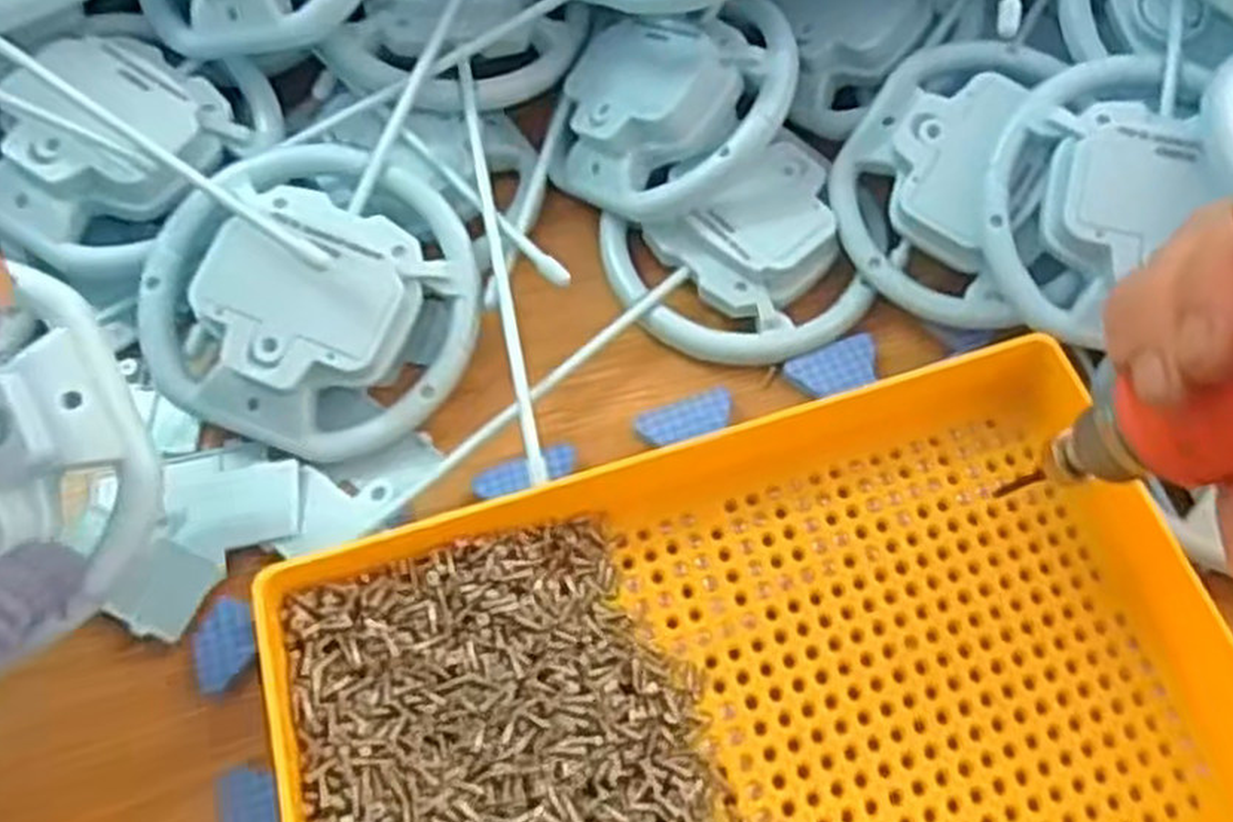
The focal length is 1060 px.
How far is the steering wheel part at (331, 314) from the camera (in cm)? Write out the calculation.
Opposite edges: (137, 303), (479, 303)
Physical size ≈ 11.3 cm
Size in pixels = 479 - 137 = 342 px
Distance from the camera = focal length × physical size / size in pixels = 1060 × 11.3 / 342 = 35.0 cm
